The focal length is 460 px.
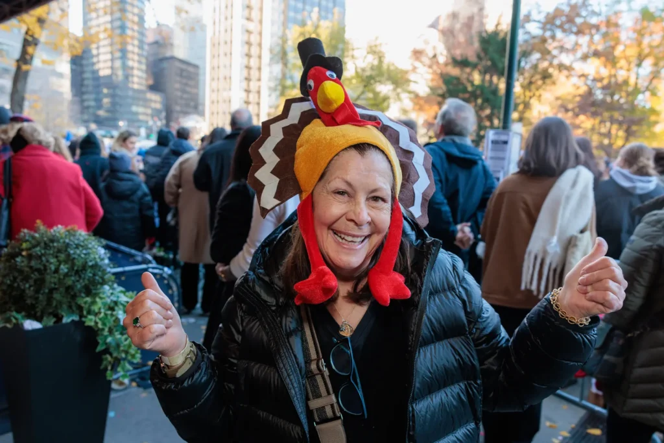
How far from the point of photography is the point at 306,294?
1.38 m

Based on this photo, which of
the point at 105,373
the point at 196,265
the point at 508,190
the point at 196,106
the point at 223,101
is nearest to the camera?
the point at 105,373

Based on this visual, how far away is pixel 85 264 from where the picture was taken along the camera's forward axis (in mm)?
2707

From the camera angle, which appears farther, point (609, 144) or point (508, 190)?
point (609, 144)

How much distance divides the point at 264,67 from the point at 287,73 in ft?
90.2

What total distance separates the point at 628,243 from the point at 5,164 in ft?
14.5

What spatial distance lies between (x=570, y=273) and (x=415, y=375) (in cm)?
57

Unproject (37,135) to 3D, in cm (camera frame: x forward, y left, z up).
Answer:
(382, 245, 71)

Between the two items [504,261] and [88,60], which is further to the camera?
[88,60]

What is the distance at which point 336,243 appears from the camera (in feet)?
4.64

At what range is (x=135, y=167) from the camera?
638 cm

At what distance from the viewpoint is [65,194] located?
152 inches

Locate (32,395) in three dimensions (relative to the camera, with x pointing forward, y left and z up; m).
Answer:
(2.47, 1.61, -0.94)

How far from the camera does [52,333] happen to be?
2502 mm

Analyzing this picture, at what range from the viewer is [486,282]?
3393 millimetres

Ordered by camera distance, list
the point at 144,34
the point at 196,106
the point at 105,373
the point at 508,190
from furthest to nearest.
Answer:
the point at 196,106
the point at 144,34
the point at 508,190
the point at 105,373

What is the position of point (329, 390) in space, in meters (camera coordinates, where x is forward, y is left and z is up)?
(1.37, 0.01, -0.50)

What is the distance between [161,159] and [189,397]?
6.19 m

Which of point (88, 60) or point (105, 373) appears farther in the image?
point (88, 60)

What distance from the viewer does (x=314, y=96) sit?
148 centimetres

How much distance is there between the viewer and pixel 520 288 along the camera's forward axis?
3.24 meters

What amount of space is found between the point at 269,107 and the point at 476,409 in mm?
39327

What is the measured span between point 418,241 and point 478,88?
1508 cm
